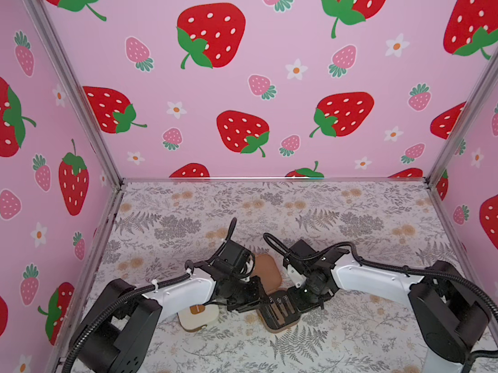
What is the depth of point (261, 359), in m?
0.836
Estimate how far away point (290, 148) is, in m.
1.168
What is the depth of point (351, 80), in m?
0.973
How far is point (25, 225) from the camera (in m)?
0.826
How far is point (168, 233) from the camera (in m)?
1.081
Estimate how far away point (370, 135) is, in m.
1.123
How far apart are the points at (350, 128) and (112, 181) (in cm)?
87.5
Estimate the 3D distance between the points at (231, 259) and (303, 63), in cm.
59.8
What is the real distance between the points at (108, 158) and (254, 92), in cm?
56.7
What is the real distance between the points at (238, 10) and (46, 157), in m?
0.614
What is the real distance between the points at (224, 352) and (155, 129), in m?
0.731
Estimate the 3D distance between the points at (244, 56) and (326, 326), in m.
0.774
